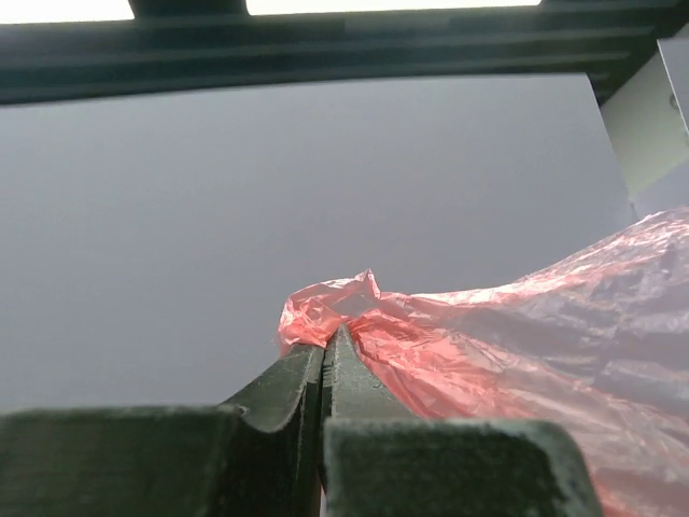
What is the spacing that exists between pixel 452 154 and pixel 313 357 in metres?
0.602

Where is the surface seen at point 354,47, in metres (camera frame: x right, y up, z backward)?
(0.014, 0.972, -1.895)

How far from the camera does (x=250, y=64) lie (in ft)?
5.898

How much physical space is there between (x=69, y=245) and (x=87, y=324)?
11.1 cm

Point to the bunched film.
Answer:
(517, 334)

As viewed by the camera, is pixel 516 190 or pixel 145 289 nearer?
pixel 145 289

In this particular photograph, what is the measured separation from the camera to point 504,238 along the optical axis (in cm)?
63.7

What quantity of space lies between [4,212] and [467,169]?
65.2 centimetres

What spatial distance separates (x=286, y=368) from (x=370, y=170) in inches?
21.76

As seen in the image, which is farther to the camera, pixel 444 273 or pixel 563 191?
pixel 563 191

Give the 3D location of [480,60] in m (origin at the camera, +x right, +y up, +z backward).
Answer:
(0.625, 0.972, -2.014)

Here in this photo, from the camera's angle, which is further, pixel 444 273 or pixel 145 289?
pixel 444 273

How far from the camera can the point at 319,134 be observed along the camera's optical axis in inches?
24.67

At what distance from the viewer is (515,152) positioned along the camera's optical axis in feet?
2.210

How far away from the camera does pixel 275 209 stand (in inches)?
23.14

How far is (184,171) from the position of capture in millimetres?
588

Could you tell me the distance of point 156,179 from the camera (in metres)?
0.581

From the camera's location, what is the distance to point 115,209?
562 mm
